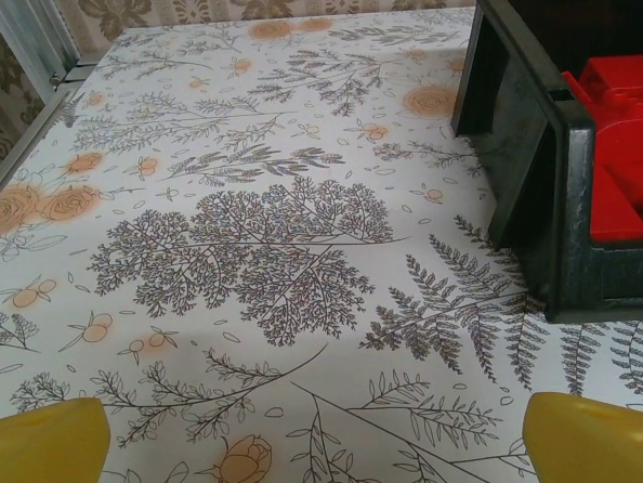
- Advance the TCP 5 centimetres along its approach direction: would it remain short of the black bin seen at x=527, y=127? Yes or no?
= Yes.
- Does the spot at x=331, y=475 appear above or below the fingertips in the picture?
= Below.
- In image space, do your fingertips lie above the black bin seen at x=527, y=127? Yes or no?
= No.
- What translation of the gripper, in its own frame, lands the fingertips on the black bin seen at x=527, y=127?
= Right: 8.5 centimetres, up: 4.7 centimetres, forward: 10.3 centimetres.
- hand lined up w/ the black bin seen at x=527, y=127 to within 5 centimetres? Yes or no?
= No.
